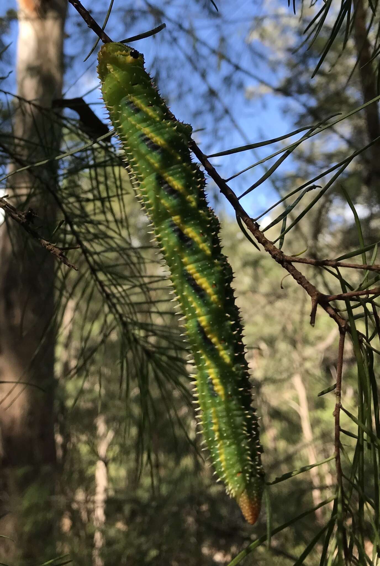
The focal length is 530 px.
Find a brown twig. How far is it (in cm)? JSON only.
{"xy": [338, 407], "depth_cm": 11.9}
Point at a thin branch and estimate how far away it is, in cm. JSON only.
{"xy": [268, 244], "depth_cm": 12.2}
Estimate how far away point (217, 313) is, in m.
0.127
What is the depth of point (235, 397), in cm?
12.6
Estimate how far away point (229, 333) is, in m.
0.127
